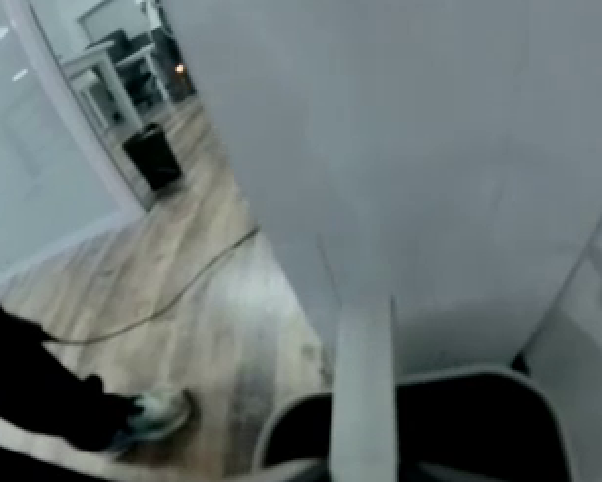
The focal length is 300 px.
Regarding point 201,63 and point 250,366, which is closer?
point 201,63

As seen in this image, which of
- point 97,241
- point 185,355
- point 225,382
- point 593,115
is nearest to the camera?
point 593,115

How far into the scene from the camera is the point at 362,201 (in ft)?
0.613

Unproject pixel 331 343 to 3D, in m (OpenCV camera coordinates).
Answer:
(0.031, 0.111, 0.308)

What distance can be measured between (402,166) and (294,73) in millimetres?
76

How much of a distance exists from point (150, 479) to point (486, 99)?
0.728 metres

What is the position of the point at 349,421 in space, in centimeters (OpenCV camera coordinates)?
(1.5, 6.3, 9.0)

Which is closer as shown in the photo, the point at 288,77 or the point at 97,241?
the point at 288,77

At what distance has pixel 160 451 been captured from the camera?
0.483 meters

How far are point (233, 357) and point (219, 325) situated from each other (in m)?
0.101

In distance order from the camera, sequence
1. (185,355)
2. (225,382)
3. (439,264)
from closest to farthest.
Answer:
1. (439,264)
2. (225,382)
3. (185,355)

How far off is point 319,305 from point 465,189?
158 mm

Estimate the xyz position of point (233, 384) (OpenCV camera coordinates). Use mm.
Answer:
(-145, 277, 547)

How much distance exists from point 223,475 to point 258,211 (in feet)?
1.583

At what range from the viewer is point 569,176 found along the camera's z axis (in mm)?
146

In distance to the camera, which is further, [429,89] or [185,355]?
[185,355]

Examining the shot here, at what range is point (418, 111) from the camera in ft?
0.479

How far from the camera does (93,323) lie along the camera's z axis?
85.2cm

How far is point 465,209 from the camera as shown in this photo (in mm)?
179

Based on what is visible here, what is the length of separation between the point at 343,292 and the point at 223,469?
0.432 m

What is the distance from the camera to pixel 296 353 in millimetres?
557

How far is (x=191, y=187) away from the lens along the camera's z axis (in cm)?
130.7

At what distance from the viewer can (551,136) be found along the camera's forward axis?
0.446 ft
